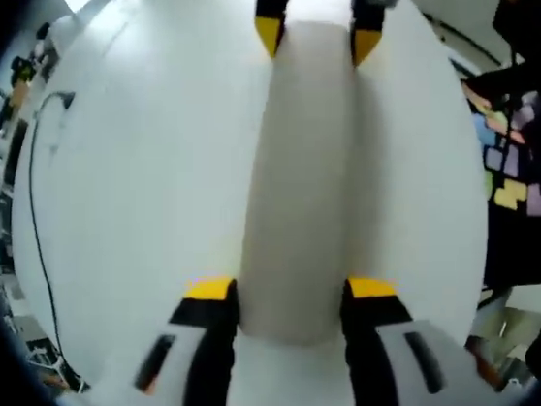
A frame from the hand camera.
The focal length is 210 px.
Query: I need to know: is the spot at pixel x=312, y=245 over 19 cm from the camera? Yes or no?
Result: no
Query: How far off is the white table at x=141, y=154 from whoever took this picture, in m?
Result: That's 0.147 m.
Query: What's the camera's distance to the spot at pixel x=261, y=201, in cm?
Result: The spot at pixel x=261, y=201 sits about 10.2 cm away.
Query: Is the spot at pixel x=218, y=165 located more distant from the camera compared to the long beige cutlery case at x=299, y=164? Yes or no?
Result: yes
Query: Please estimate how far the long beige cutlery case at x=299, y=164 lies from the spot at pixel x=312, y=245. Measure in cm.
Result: Somewhere around 4.0 cm.
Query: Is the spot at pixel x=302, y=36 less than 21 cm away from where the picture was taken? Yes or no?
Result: yes
